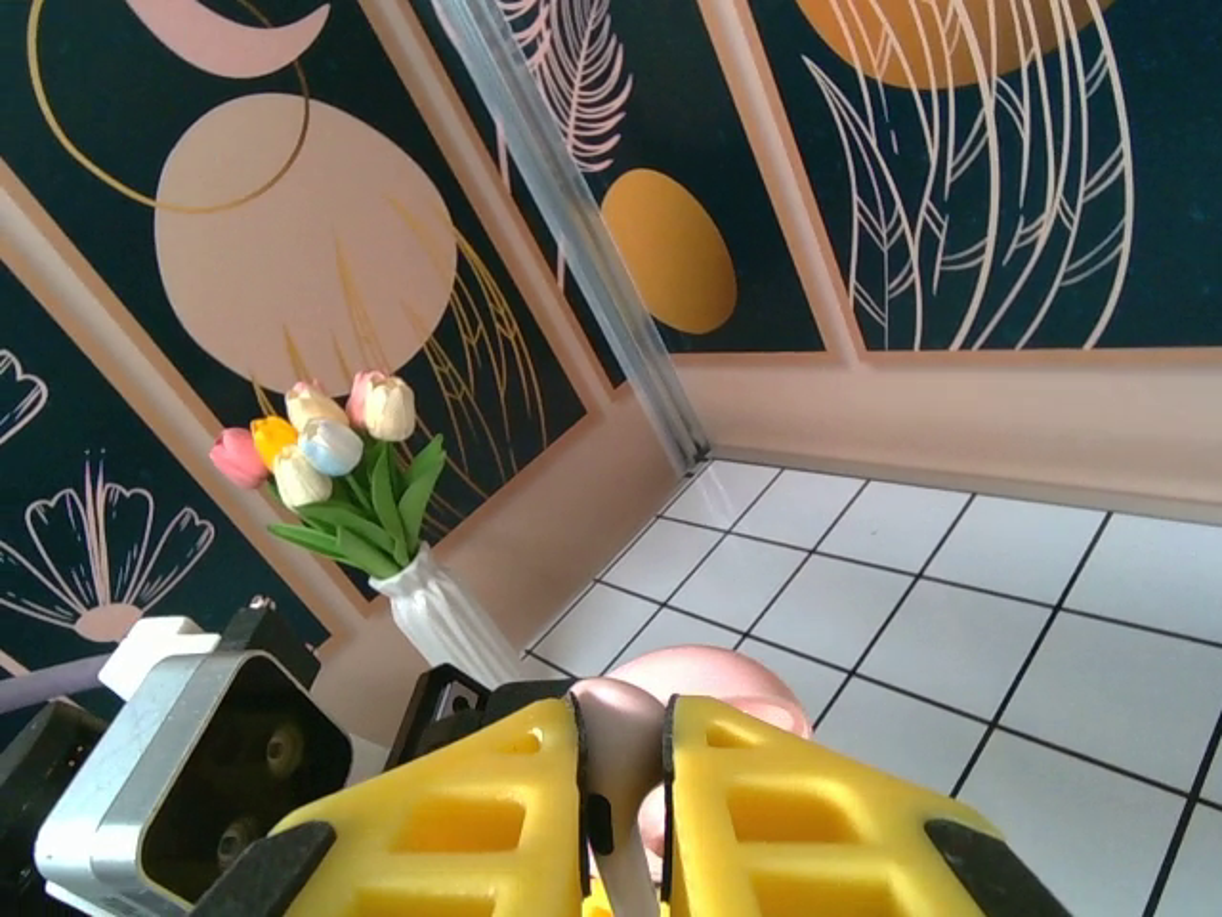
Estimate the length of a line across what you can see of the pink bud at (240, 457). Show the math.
True size ≈ 4.1 cm
Edge pixels: (220, 437), (263, 480)
Size in the image = sqrt((263 - 220)^2 + (480 - 437)^2) = 61 px
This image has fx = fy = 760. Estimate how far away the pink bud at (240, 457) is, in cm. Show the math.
Distance from the camera = focal length * true size / size in the image = 760 * 4.1 / 61 = 51.1 cm
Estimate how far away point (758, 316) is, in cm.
72.2
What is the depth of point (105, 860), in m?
0.114
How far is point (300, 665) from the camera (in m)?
0.168
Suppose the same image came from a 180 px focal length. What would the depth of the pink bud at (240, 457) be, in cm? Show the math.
Distance from the camera = focal length * true size / size in the image = 180 * 4.1 / 61 = 12.1 cm
